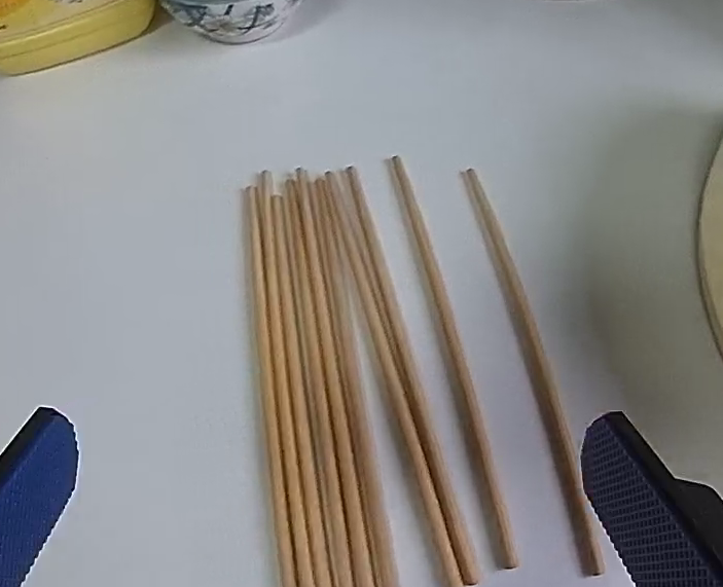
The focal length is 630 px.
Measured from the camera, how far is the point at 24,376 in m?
0.310

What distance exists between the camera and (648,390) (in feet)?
1.039

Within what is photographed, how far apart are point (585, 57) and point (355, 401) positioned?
30.2 cm

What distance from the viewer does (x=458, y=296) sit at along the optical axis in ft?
1.108

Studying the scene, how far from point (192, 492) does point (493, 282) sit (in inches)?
7.57

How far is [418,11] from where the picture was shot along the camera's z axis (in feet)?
1.422

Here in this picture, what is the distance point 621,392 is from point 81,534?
28.7 cm

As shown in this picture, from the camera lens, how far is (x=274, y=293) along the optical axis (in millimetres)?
333

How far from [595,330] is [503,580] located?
14.2cm

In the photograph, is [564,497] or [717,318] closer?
[564,497]

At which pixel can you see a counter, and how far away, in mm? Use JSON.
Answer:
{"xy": [125, 189], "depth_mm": 362}

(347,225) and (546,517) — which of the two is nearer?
(546,517)

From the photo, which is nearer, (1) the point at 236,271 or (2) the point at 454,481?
(2) the point at 454,481

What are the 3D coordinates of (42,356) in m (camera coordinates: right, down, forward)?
(-0.174, 0.037, 0.315)

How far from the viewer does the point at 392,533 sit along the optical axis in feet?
0.937

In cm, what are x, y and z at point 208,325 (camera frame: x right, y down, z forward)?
(-8.1, 1.7, 32.7)

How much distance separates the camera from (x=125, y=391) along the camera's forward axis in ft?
1.017

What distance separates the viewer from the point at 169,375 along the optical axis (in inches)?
12.39
